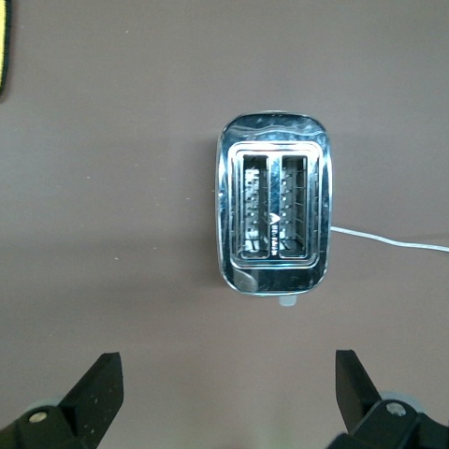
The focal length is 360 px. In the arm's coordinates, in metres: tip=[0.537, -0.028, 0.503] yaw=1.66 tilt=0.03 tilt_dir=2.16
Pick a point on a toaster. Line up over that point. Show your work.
Toaster: at (274, 217)
Going straight down, the gripper lands at: (235, 246)
Gap right in the image ≈ 0.053 m
Gap up in the image ≈ 0.038 m
Image right, in the arm's axes = (cos(yaw), sin(yaw)) = (cos(1.66), sin(1.66)) = (-0.089, 0.996)
Image up, in the arm's axes = (-sin(yaw), cos(yaw)) = (-0.996, -0.089)
Move = gap right × image right + gap up × image up = 0.053 × (-0.089, 0.996) + 0.038 × (-0.996, -0.089) = (-0.043, 0.049) m
Goal = tip + move = (0.537, -0.028) + (-0.043, 0.049) = (0.494, 0.021) m
Length of the move = √((-0.043)² + 0.049²) = 0.065 m
Lined up already (within 0.02 m)? 0.065 ≥ 0.02, so no
